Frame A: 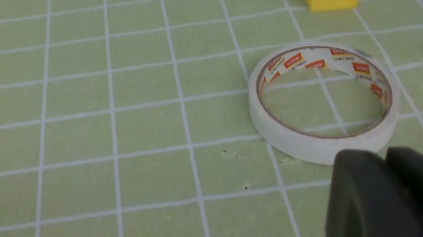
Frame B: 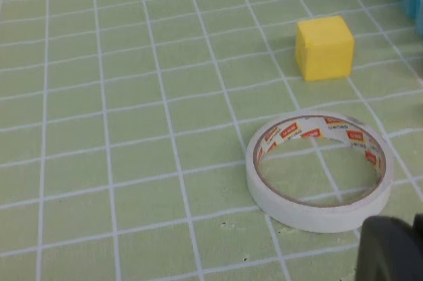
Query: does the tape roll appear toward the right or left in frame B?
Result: Right.
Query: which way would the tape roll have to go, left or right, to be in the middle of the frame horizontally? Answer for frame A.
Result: Left.
